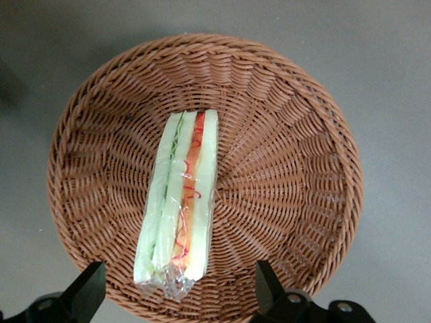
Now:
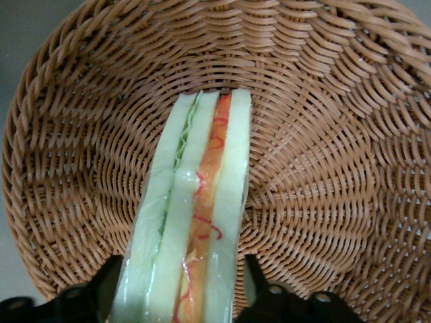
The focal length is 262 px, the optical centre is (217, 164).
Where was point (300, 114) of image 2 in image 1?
[250, 125]
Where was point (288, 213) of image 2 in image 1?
[246, 191]
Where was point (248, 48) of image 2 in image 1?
[215, 82]
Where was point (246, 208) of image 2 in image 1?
[218, 189]
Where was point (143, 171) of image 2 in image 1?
[144, 166]
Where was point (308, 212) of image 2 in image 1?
[259, 190]
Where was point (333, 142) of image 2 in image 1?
[272, 142]
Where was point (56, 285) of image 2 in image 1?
[83, 251]
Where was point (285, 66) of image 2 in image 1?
[239, 94]
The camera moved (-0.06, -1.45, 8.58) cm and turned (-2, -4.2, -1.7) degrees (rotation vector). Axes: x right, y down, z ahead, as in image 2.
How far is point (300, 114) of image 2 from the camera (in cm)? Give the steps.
Same point in image 1: (250, 125)
Lens distortion: small
Without the rotation = (250, 125) rotated by (2, 4.2, 1.7) degrees = (271, 116)
Disparity in x = 271 − 300 = -29 px
Pixels from centre = 271 − 217 = 54 px
Depth = (focal length × move right − pixels from centre × move ahead) ÷ disparity = (262 × (-0.06) − 54 × 8.58) ÷ (-29) = (-15.72 − 463.32) ÷ (-29) = -479.04 ÷ (-29) = 16.5 cm
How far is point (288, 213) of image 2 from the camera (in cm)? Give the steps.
Same point in image 1: (246, 191)
Lens distortion: small
Without the rotation = (246, 191) rotated by (2, 4.2, 1.7) degrees = (265, 183)
Disparity in y = 183 − 213 = -30 px
Pixels from centre = 183 − 164 = 19 px
Depth = (focal length × move down − pixels from centre × move ahead) ÷ disparity = (262 × (-1.45) − 19 × 8.58) ÷ (-30) = (-379.9 − 163.02) ÷ (-30) = -542.92 ÷ (-30) = 18.1 cm
